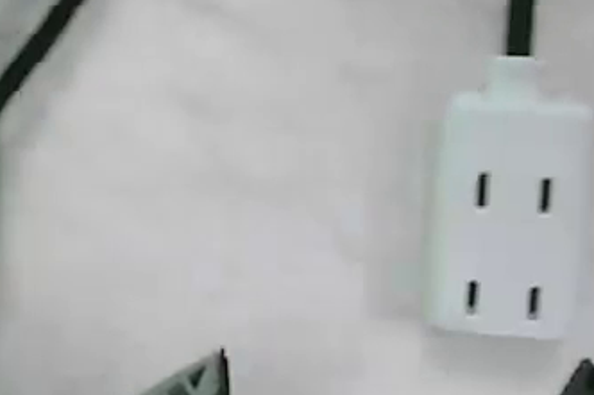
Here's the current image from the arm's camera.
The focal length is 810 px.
Not the pixel distance, the real one: how far is the worktop at (278, 74) from the white outlet block at (509, 222)?
Answer: Looks like 0.061 m.
Could you tell me the width of the white outlet block?
Answer: Close to 0.033 m.
